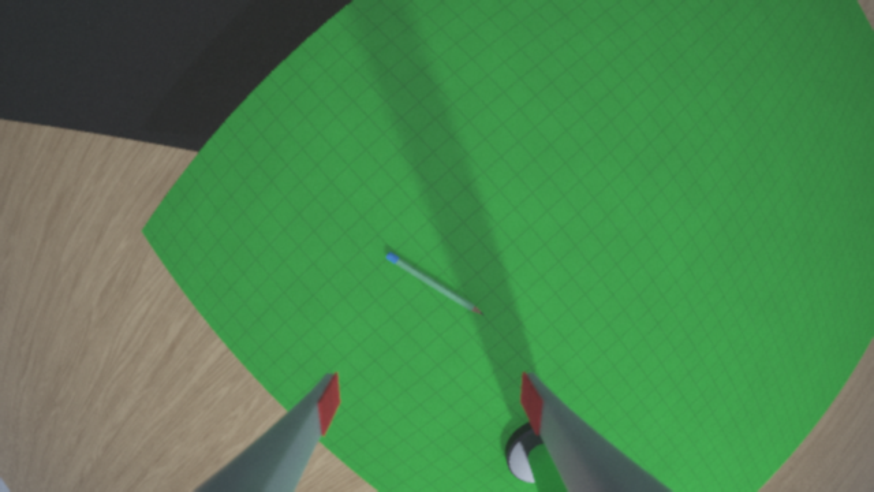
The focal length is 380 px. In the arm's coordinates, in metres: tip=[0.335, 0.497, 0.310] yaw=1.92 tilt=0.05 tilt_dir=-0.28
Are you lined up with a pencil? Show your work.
Pencil: at (432, 283)
Spot straight below the gripper: (436, 270)
Gap right in the picture ≈ -0.004 m
Gap up in the picture ≈ -0.012 m
Picture right, in the arm's axes = (cos(yaw), sin(yaw)) = (cos(1.92), sin(1.92)) = (-0.342, 0.940)
Picture up, in the arm's axes = (-sin(yaw), cos(yaw)) = (-0.940, -0.342)
Move = gap right · picture right + gap up · picture up = -0.004 · (-0.342, 0.940) + (-0.012) · (-0.940, -0.342) = (0.013, 0.000) m
Goal = tip + move = (0.335, 0.497) + (0.013, 0.000) = (0.348, 0.497) m
Length of the move = √(0.013² + 0.000²) = 0.013 m
Lined up (within 0.02 m)? 0.013 < 0.02, so yes
